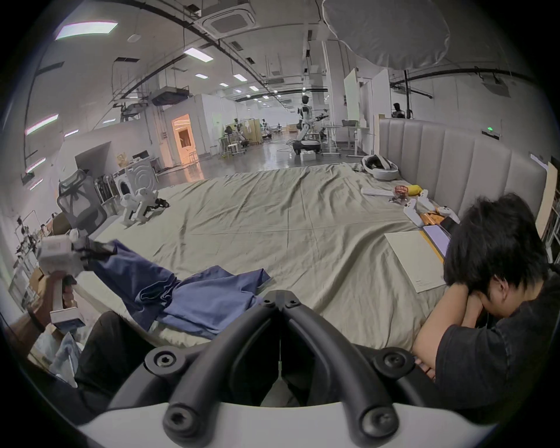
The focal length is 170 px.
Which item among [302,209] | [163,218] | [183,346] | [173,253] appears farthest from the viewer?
[163,218]

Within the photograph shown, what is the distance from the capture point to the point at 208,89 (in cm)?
546.8

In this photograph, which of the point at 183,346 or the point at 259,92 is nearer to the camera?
the point at 183,346

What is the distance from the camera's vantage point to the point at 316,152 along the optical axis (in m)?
3.789

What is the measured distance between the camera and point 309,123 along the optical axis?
11.659 feet

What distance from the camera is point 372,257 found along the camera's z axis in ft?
1.218

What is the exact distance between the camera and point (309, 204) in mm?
635

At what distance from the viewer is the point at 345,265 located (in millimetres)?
364

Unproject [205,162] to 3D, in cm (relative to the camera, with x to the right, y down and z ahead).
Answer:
(-275.5, -228.1, 549.6)

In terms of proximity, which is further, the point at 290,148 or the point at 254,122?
the point at 254,122

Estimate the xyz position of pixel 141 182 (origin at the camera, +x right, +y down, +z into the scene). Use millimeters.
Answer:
(-2302, -704, 2079)

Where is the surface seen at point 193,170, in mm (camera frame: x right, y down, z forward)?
(-2859, -1797, 4843)

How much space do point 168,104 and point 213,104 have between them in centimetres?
213.1

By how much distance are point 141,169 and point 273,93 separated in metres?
6.453

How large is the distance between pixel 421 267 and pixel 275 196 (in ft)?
2.027

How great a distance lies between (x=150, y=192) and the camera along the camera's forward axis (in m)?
0.746

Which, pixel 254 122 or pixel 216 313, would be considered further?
pixel 254 122

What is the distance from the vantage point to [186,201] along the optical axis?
2.813 feet

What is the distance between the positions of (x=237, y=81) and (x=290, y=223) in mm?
8274

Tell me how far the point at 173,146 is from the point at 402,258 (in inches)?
341.94

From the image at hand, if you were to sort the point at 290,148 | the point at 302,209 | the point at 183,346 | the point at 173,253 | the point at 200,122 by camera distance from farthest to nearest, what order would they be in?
the point at 200,122 → the point at 290,148 → the point at 302,209 → the point at 173,253 → the point at 183,346

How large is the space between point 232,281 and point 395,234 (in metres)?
0.468

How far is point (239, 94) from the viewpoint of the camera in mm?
5912
